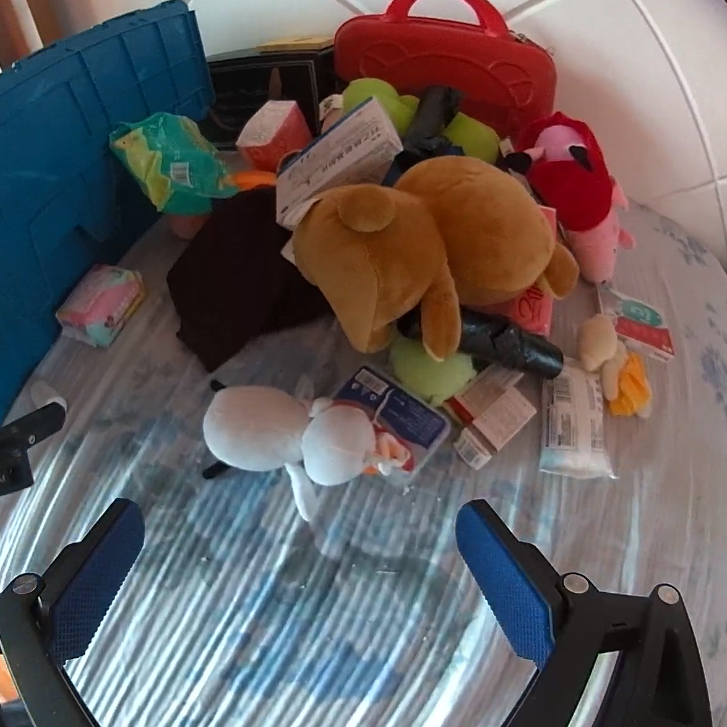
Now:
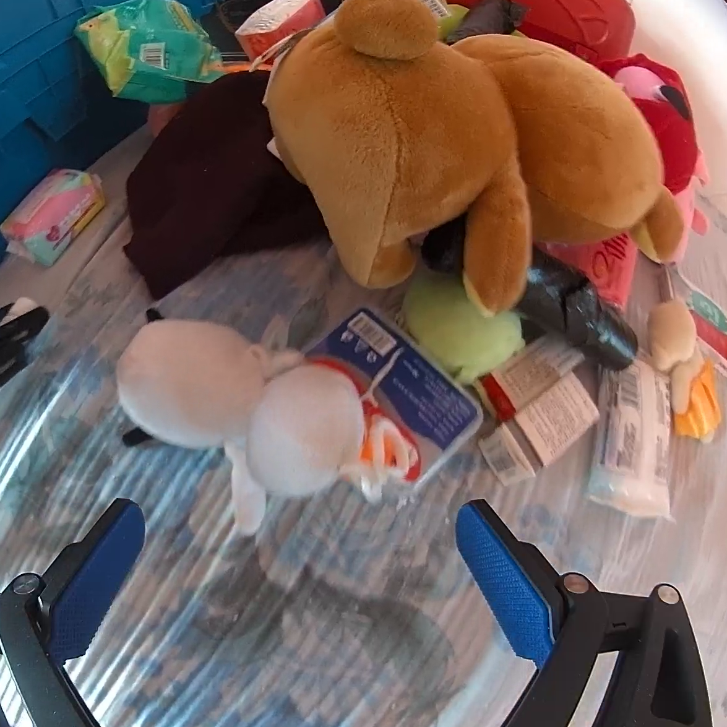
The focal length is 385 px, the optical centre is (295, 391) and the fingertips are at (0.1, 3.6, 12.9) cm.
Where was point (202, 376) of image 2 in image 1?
[268, 421]
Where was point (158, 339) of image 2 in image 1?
[230, 402]
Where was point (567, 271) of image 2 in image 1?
[494, 321]
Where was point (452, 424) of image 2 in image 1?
[431, 432]
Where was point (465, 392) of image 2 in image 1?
[437, 411]
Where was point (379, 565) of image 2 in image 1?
[396, 534]
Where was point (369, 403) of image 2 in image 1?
[375, 426]
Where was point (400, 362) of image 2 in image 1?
[392, 397]
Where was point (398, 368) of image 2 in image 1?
[391, 402]
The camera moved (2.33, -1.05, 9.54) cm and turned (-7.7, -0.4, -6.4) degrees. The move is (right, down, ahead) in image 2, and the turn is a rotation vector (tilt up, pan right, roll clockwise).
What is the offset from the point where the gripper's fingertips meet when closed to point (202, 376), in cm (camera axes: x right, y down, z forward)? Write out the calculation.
Same point in image 1: (268, 421)
Lens distortion: small
With the camera's turn undone = (268, 421) rotated by (7.7, 0.4, 6.4) degrees = (270, 366)
Disparity in x = 270 - 202 = 68 px
Pixels from centre = 270 - 295 = -25 px
Depth = (focal length * move right - pixels from centre * move ahead) / disparity = (385 * 2.33 - (-25) * 9.54) / 68 = (897.05 - (-238.5)) / 68 = 1135.55 / 68 = 16.7 cm
Right of the camera = (x - centre x) * depth / focal length = (202 - 295) * 16.7 / 385 = -4.0 cm
Down from the camera = (y - centre y) * depth / focal length = (376 - 391) * 16.7 / 385 = -0.7 cm
From the fingertips = (right, down, depth) - fingertips = (-4.0, -0.7, 16.7) - (0.1, 3.6, 12.9) = (-4.1, -4.3, 3.8) cm
Is that point where the fingertips would close? no
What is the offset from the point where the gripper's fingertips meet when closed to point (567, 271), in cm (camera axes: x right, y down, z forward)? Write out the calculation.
Same point in image 1: (494, 321)
Lens distortion: too large to triangulate
Depth ≈ 13.8 cm
Right of the camera ≈ 12.5 cm
Down from the camera ≈ -5.5 cm
From the fingertips = (right, down, depth) - fingertips = (12.5, -5.5, 13.8) - (0.1, 3.6, 12.9) = (12.4, -9.1, 0.9) cm
Is that point where the fingertips would close? no
